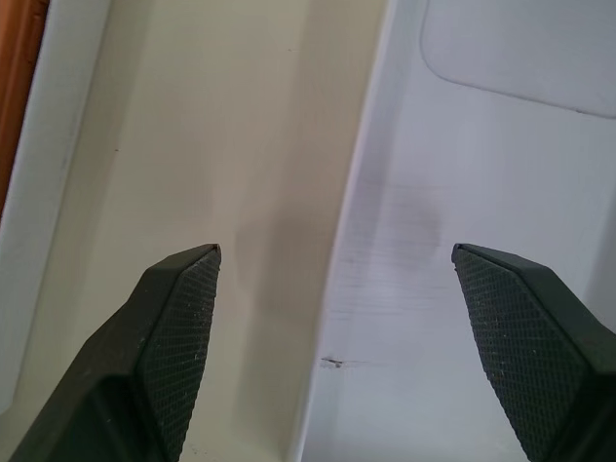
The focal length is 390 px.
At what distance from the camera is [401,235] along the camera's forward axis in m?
0.12

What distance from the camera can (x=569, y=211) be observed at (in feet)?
0.40

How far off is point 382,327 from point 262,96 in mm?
79

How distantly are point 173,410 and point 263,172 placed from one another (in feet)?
0.23

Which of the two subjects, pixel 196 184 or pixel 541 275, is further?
pixel 196 184

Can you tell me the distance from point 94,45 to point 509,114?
122 millimetres

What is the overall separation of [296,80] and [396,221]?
0.05m

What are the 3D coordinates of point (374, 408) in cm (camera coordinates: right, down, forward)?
(2.1, 5.7, 12.2)

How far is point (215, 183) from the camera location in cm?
11.4

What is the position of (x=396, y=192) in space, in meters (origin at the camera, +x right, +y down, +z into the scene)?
(0.026, -0.011, 0.115)

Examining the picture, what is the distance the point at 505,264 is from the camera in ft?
0.26

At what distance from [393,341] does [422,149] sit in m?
0.06

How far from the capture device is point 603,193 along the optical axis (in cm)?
12.2

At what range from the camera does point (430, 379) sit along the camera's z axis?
12.2cm

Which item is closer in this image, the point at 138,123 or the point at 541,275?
the point at 541,275

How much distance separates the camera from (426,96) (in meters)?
0.11

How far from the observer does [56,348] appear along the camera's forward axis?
11.3 centimetres

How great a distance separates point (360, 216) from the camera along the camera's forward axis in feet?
0.38

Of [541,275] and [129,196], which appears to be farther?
[129,196]

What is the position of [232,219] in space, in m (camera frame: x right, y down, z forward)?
(-0.023, -0.003, 0.115)

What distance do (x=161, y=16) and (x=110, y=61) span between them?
0.02m
